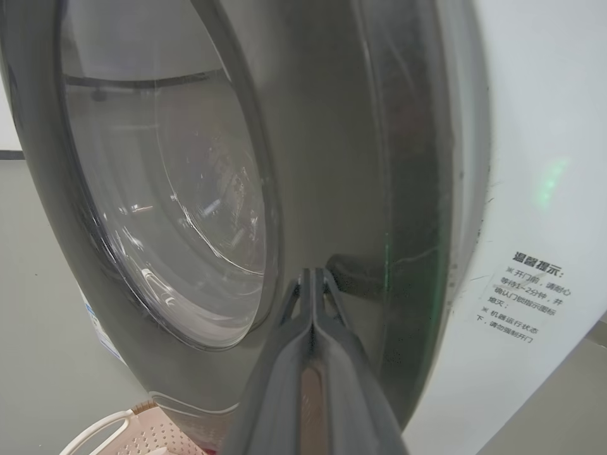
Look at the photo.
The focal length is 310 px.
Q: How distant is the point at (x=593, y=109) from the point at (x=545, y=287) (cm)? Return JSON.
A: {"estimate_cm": 8.0}
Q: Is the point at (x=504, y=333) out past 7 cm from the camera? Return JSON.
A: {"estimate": true}
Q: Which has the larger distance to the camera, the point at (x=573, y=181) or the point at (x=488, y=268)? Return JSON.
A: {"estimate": "point at (x=488, y=268)"}
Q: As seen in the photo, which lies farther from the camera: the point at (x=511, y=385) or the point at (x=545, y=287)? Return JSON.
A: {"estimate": "point at (x=511, y=385)"}
